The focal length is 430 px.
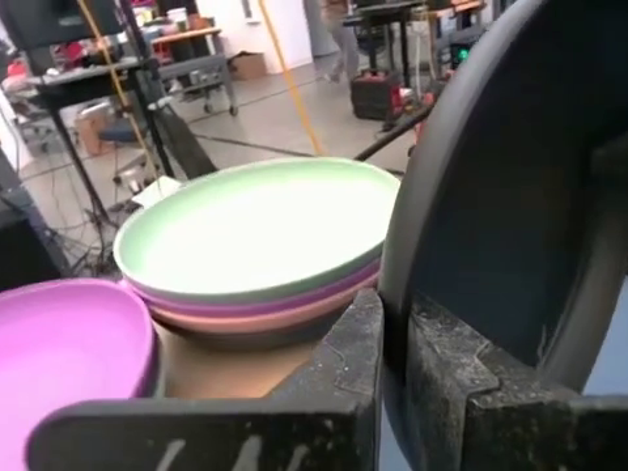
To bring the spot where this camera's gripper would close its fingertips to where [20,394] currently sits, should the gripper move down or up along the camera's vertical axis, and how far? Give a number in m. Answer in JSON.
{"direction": "down", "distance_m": 0.061}

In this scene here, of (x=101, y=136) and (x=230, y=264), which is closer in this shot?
(x=230, y=264)

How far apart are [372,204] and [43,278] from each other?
7.659 feet

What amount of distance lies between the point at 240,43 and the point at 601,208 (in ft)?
18.967

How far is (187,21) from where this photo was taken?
167.36 inches

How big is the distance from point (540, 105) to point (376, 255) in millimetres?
115

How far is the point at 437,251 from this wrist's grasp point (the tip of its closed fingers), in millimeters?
38

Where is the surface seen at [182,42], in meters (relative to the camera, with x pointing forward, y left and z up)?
(4.328, 1.282, 1.903)

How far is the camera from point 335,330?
0.263 ft

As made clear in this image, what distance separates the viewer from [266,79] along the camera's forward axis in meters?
5.582

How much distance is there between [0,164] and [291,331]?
2.573 metres

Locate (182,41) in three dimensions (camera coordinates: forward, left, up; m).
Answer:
(4.312, 1.277, 1.909)

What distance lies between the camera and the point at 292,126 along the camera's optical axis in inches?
162.03

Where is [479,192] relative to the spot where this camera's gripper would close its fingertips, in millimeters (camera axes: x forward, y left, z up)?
(37, -37, 35)

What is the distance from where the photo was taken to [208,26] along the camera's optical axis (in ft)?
14.266

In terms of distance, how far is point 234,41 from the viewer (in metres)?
5.334

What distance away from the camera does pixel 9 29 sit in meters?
1.908

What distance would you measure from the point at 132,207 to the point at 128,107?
0.614 m

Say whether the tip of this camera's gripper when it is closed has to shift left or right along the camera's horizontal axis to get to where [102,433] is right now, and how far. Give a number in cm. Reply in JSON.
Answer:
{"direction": "left", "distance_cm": 3.8}

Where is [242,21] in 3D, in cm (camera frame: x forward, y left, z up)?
(526.4, 85.1, 259.8)

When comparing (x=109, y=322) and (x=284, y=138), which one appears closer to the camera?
(x=109, y=322)

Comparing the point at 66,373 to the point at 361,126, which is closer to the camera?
the point at 66,373

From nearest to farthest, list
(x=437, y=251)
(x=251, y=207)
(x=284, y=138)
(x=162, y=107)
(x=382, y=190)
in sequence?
(x=437, y=251)
(x=382, y=190)
(x=251, y=207)
(x=162, y=107)
(x=284, y=138)

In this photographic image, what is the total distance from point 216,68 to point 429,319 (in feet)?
16.661

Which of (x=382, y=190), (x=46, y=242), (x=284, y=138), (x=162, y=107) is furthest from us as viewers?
(x=284, y=138)

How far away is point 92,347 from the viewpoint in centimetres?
23.7

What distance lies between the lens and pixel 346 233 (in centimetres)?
29.1
